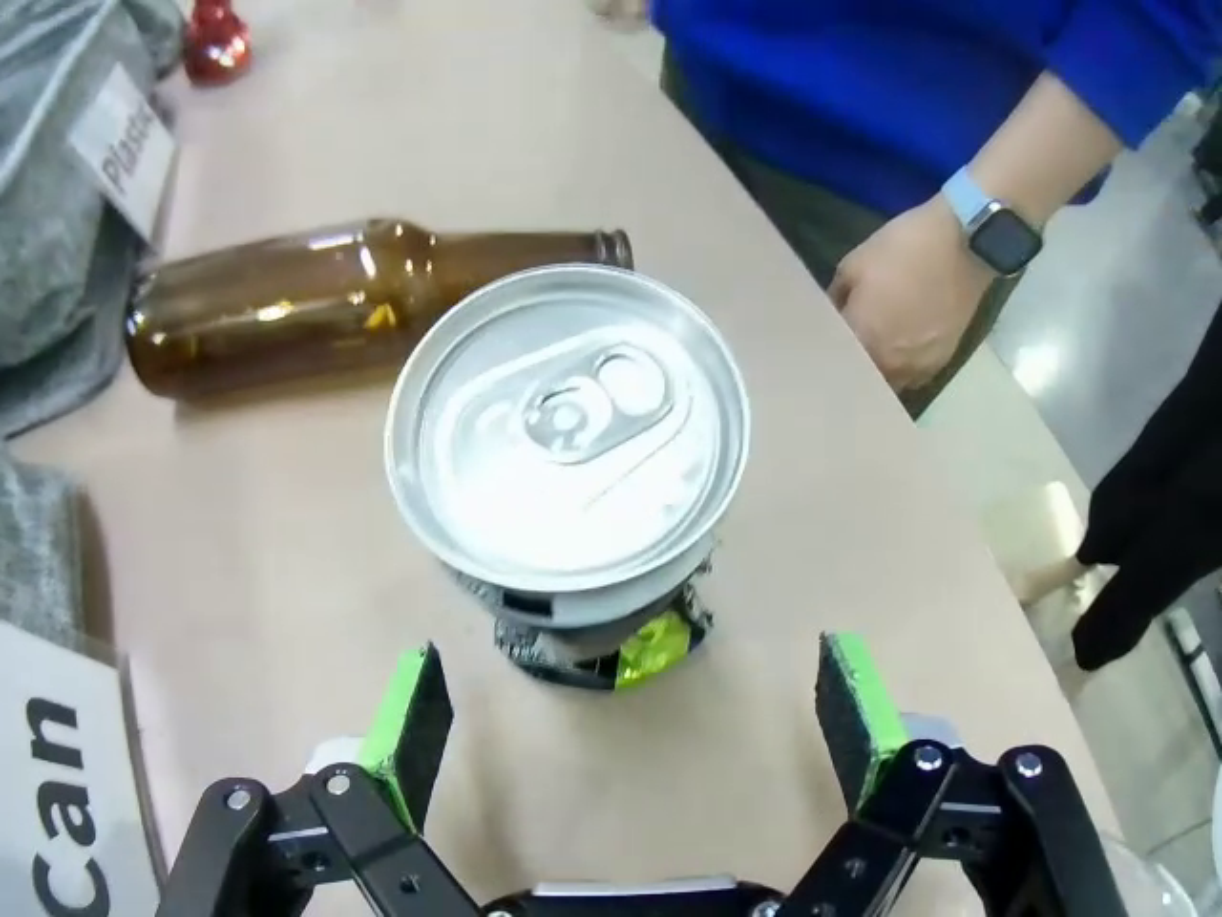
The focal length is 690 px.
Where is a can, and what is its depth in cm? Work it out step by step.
Location: (569, 415)
Edges: (452, 309), (696, 572)
Apparent size = sqrt((696 - 452)^2 + (572 - 309)^2) = 359 px
Physical size ≈ 5.7 cm
Distance = focal length * physical size / apparent size = 690 * 5.7 / 359 = 11.0 cm
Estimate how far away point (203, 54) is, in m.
0.364
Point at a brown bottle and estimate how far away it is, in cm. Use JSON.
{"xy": [340, 297], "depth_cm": 22.3}
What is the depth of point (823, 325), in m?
0.285
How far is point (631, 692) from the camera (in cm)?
20.4
